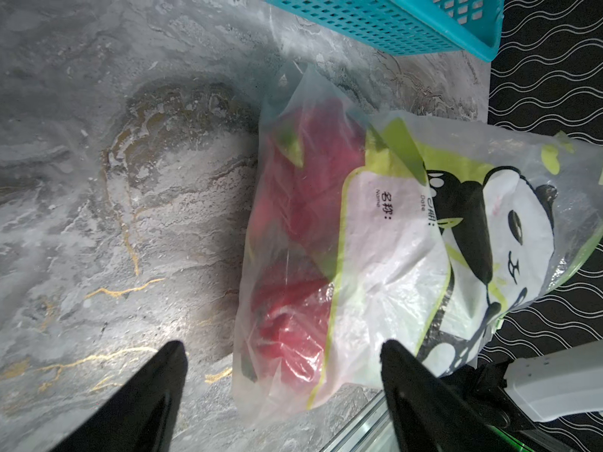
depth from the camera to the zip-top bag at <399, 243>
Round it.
6 inches
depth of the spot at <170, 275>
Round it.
7 inches
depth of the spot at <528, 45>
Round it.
23 inches
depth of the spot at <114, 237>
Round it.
6 inches
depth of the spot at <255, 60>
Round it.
8 inches
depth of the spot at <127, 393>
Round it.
3 inches
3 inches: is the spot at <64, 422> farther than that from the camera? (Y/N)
Y
